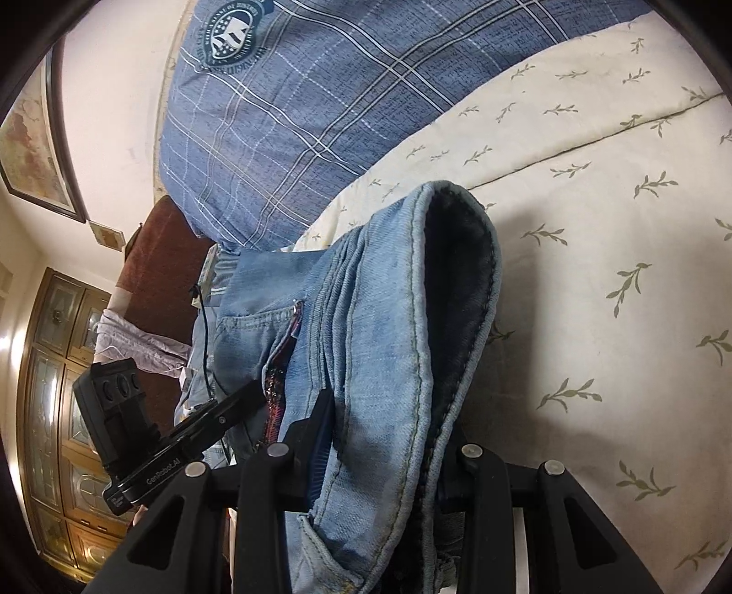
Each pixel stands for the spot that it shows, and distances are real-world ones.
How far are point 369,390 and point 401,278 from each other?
0.040 meters

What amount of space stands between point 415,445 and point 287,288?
0.147 m

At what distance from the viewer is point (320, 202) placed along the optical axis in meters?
0.399

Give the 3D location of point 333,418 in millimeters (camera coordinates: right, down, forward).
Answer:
(-14, 38, 106)

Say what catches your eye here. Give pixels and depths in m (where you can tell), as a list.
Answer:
- wooden glass-door cabinet (60, 411)
- pants (389, 329): 0.094 m

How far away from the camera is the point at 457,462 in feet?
0.244

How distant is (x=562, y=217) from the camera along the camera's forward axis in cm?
11.0

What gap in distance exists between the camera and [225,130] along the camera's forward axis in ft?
1.068

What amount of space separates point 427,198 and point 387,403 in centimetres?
7.1

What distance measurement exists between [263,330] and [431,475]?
0.148m

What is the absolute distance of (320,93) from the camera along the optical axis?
0.802 feet

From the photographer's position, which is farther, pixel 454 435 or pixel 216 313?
pixel 216 313

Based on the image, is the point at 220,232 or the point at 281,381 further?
the point at 220,232

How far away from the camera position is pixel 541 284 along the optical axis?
0.374ft

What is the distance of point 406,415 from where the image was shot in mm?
83

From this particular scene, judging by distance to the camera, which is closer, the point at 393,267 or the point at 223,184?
the point at 393,267

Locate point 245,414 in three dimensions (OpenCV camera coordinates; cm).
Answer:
(-8.7, 6.4, 17.4)

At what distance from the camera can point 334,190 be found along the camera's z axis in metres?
0.369
